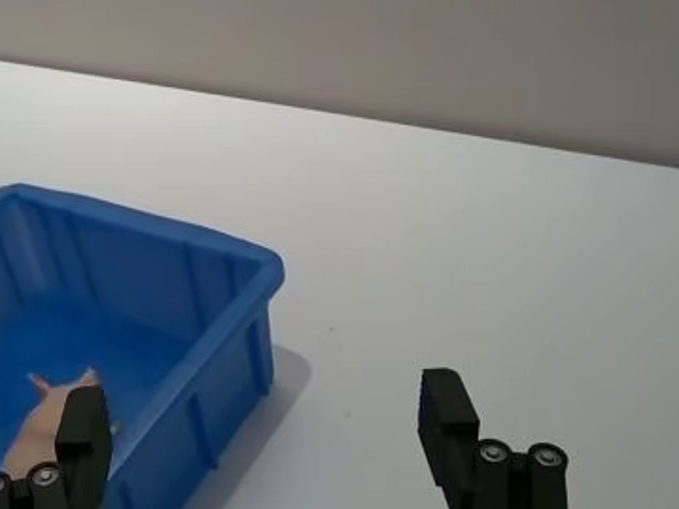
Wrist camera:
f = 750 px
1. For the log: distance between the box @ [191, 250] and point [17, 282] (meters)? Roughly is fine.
0.13
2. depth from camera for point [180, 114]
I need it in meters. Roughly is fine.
0.59
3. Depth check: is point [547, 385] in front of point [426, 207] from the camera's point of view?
Yes
